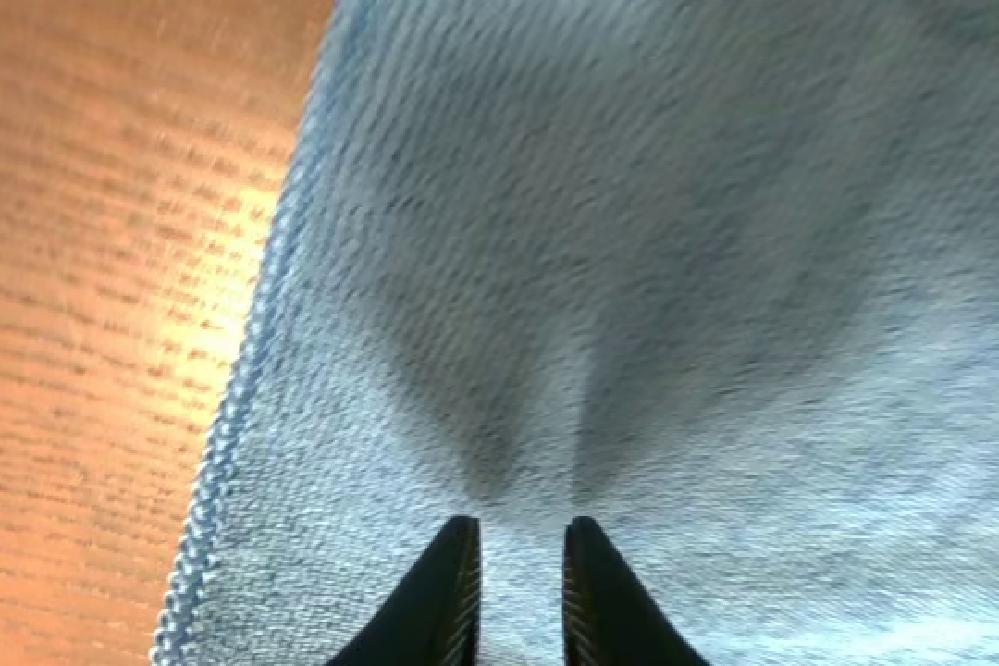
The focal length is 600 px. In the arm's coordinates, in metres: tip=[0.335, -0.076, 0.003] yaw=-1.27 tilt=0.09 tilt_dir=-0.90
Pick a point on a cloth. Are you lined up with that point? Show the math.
Cloth: pixel (683, 287)
Going straight down, the gripper lands at: (506, 493)
Gap right in the image ≈ 0.028 m
Gap up in the image ≈ 0.039 m
Image right, in the arm's axes = (cos(yaw), sin(yaw)) = (cos(-1.27), sin(-1.27)) = (0.296, -0.955)
Image up, in the arm's axes = (-sin(yaw), cos(yaw)) = (0.955, 0.296)
Move = gap right * image right + gap up * image up = 0.028 * (0.296, -0.955) + 0.039 * (0.955, 0.296) = (0.046, -0.015) m
Target = tip + move = (0.335, -0.076) + (0.046, -0.015) = (0.381, -0.091) m
Distance to move = sqrt(0.046^2 + (-0.015)^2) = 0.048 m
Lined up (within 0.02 m)? 0.048 >= 0.02, so no
